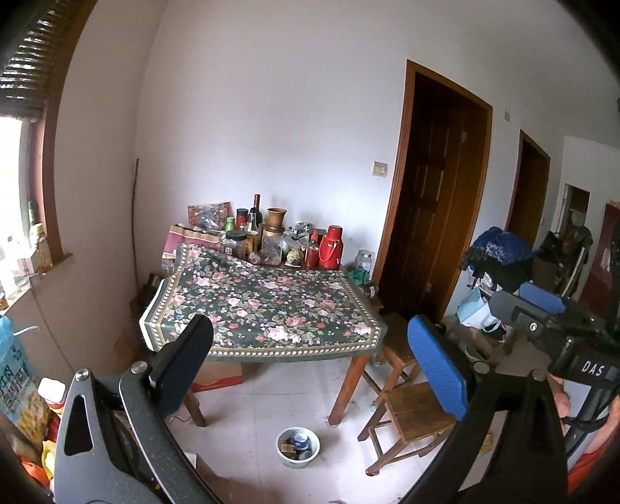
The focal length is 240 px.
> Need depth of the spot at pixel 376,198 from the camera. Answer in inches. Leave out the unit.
54.6
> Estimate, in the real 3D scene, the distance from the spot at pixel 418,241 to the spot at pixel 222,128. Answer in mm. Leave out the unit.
1954
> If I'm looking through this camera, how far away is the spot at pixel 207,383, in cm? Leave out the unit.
105.2
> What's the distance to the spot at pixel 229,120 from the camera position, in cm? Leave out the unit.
107.3
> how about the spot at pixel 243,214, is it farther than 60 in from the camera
No
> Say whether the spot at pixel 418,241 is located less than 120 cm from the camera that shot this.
No
